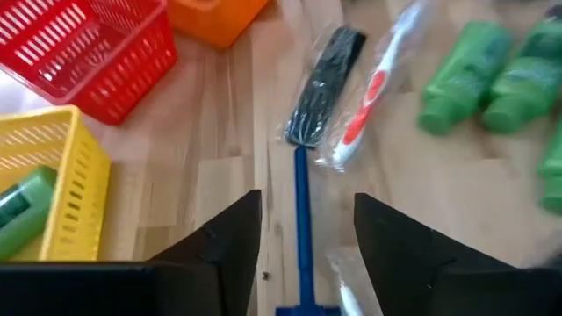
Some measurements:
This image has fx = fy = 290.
up/down move to align with the green mini bottle at [455, 91] (tool frame): 0.029 meters up
fingertip plane to the slim blue handle at [301, 168]: 0.124 meters
remaining TCP advance to the toothbrush at [348, 144]: 0.146 meters
forward reach from the gripper tips to the green mini bottle at [455, 91]: 0.144 meters
